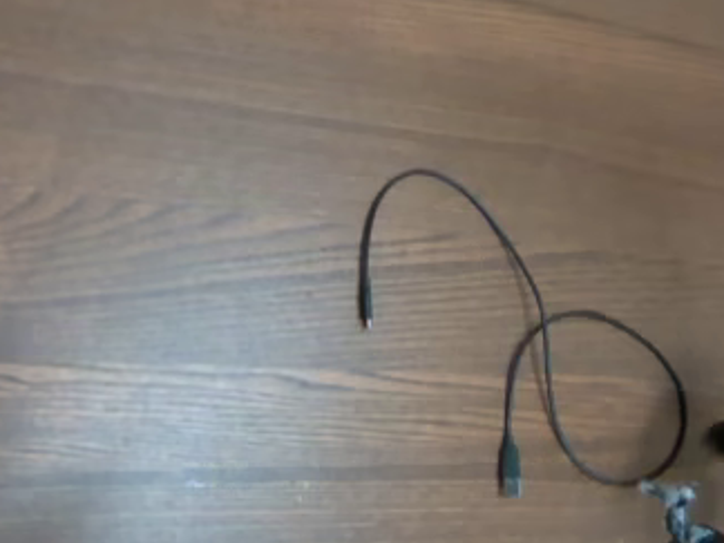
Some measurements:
the point at column 5, row 468 depth estimate: 0.446 m.
the point at column 16, row 12 depth: 0.532 m.
depth at the point at column 280, row 106: 0.602 m.
lens-to-point at column 119, row 307 distance: 0.504 m.
the point at column 280, row 106 to the point at column 696, row 231 dist: 0.450 m.
closer to viewer the point at column 696, row 231 vs the point at column 244, row 470: The point at column 244, row 470.
the point at column 226, row 441 distance from lens: 0.509 m.
